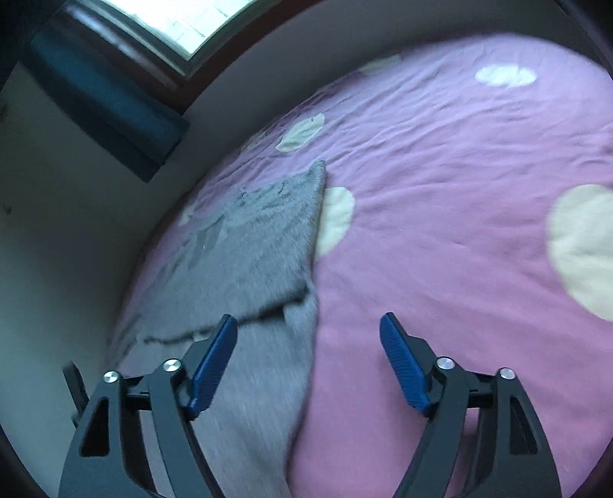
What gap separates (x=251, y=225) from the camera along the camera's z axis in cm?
31.4

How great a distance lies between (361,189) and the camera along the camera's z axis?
0.731ft

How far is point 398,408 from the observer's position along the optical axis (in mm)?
103

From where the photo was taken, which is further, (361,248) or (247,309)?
(247,309)

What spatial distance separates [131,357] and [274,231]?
461 mm

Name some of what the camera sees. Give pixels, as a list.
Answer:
- wall (76, 230)

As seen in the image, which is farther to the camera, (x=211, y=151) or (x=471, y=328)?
(x=211, y=151)

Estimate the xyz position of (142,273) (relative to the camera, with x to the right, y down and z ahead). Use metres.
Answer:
(-0.581, 0.056, 0.685)

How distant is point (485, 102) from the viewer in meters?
0.175

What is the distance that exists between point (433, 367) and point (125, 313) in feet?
2.861

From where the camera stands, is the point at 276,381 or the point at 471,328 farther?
the point at 276,381

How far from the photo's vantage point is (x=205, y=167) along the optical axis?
0.766m

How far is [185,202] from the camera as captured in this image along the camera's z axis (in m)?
0.715

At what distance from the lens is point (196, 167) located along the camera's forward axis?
0.766 meters

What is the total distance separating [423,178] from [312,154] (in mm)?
200

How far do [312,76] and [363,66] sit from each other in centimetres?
15.2

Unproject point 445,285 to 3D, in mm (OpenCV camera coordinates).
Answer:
(82, 17, 126)

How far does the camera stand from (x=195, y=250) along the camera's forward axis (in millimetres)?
417
